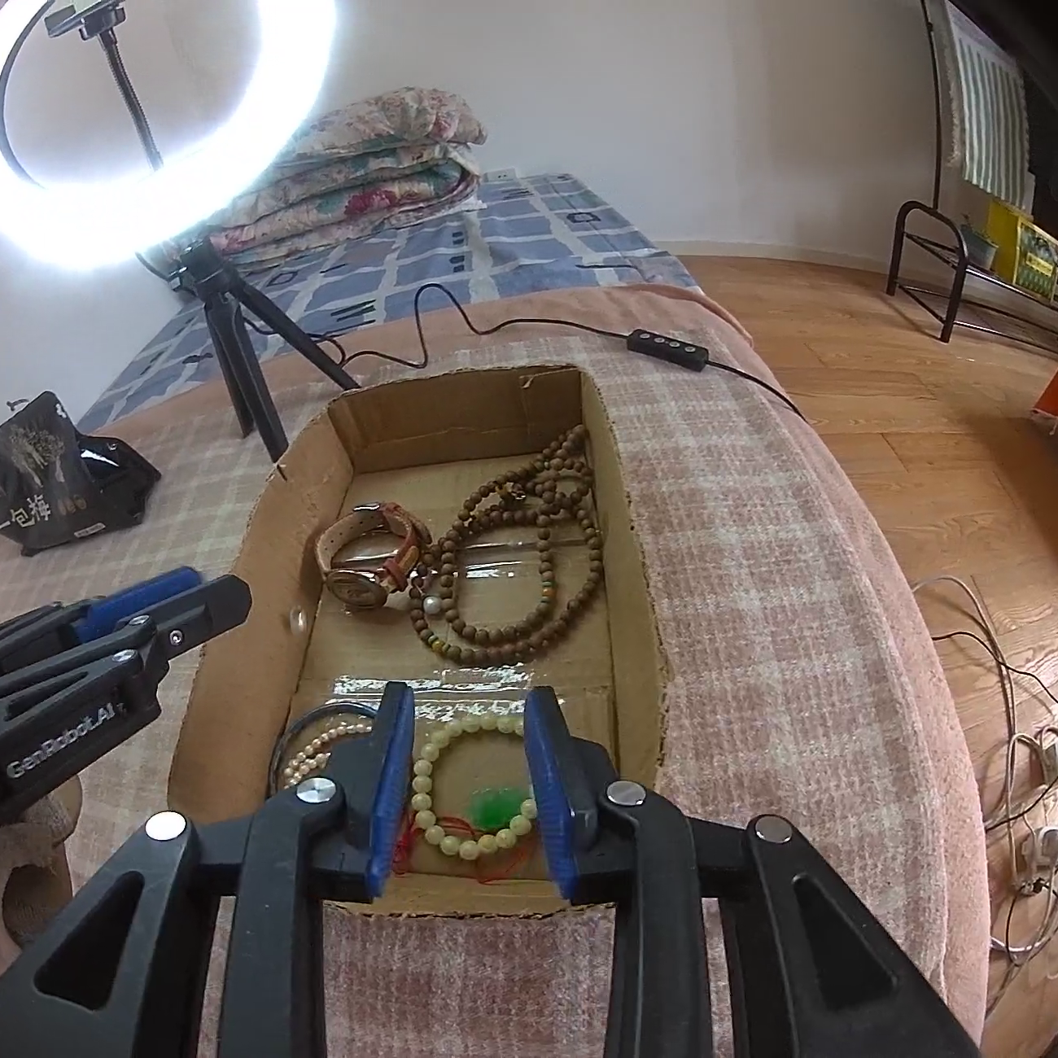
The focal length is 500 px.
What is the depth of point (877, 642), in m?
0.182
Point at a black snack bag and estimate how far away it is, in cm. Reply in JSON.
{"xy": [48, 487], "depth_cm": 35.1}
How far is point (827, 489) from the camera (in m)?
0.257
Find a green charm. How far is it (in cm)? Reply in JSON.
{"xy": [491, 810], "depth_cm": 18.0}
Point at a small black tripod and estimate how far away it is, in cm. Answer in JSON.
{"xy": [206, 273], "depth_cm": 26.8}
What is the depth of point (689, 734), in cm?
18.9
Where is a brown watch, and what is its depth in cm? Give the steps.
Pixel: (360, 589)
Edges: (328, 589), (416, 518)
Span in the image = √((416 - 328)² + (589 - 518)²) = 113 px
True span ≈ 5.9 cm
Depth = focal length × true span / span in the image = 500 × 5.9 / 113 = 26.1 cm
